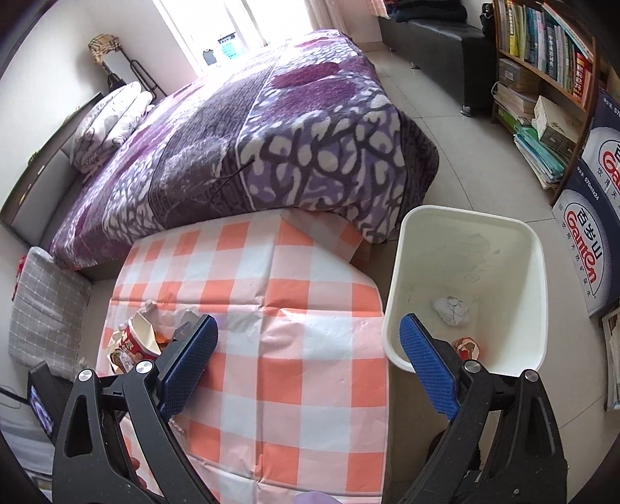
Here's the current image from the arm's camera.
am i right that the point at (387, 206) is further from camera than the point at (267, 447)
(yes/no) yes
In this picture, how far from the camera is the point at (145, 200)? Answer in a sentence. The camera is 45.2cm from the point at (145, 200).
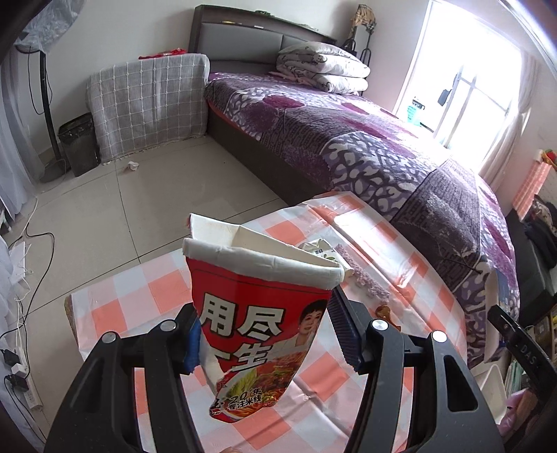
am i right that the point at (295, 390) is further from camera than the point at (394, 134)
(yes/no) no
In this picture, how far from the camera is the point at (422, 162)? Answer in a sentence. The camera is 64.4cm from the point at (422, 162).
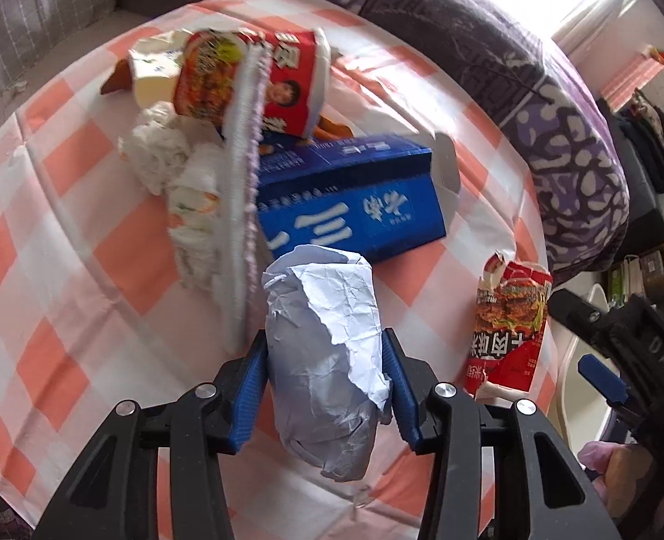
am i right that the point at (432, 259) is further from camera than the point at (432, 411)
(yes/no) yes
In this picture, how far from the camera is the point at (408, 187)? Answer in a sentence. The camera is 14.8cm from the point at (408, 187).
